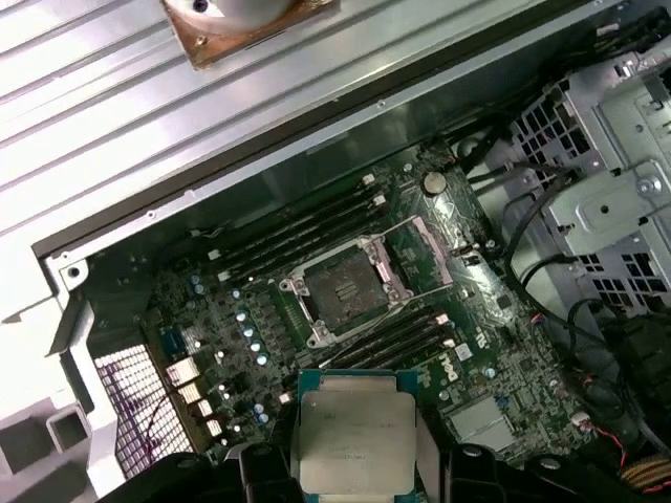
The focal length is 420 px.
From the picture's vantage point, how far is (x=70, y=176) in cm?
39.1

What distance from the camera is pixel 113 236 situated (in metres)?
0.22

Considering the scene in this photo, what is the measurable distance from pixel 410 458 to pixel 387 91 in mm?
180

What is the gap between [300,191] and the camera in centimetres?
35.4

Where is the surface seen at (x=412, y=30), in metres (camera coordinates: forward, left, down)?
(0.401, -0.076, -0.220)

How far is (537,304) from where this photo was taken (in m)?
0.36

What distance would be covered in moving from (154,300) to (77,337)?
133mm

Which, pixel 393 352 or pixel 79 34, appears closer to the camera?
pixel 393 352

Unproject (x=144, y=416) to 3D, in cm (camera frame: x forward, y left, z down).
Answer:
(33.5, 15.4, 13.0)

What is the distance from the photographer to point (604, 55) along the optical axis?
291 mm

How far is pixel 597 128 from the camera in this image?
29.9cm

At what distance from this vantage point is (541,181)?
38.2cm

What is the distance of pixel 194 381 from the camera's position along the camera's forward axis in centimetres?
33.4

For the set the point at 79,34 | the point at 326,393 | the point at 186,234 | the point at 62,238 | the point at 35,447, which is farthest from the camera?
the point at 79,34

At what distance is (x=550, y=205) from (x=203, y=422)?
0.32m

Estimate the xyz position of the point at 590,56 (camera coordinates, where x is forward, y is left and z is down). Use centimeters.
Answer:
(29.5, -18.4, -14.5)

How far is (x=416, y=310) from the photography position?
1.207 ft

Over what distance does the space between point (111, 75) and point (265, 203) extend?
0.694 ft

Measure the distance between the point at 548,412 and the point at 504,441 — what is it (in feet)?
0.16

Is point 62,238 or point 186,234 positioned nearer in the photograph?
point 62,238

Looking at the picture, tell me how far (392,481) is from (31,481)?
379mm

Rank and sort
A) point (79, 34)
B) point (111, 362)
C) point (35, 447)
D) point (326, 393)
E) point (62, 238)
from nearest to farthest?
point (326, 393), point (62, 238), point (111, 362), point (35, 447), point (79, 34)

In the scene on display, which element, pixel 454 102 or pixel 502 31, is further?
pixel 454 102
